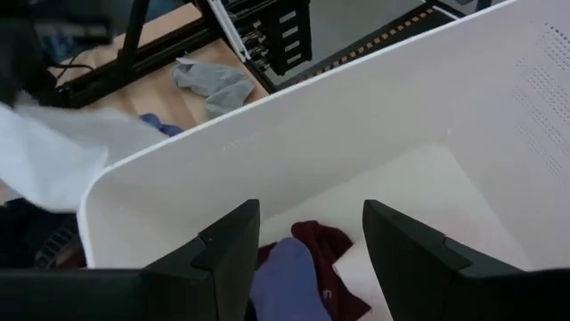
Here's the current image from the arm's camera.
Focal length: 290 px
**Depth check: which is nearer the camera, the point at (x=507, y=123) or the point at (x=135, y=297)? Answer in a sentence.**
Between the point at (x=135, y=297) and the point at (x=507, y=123), the nearer to the camera turns out to be the point at (x=135, y=297).

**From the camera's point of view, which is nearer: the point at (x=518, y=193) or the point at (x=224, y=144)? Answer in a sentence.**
For the point at (x=518, y=193) versus the point at (x=224, y=144), closer to the camera is the point at (x=224, y=144).

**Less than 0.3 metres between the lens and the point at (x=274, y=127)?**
Yes

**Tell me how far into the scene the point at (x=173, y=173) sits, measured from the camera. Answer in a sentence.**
The image puts the point at (x=173, y=173) at a depth of 0.204 metres.

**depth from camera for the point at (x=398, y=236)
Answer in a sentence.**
Looking through the camera, the point at (x=398, y=236) is about 0.078 metres away.

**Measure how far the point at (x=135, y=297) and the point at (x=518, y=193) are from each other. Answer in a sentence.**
distance from the point at (x=135, y=297) to the point at (x=518, y=193) is roughly 0.372 metres

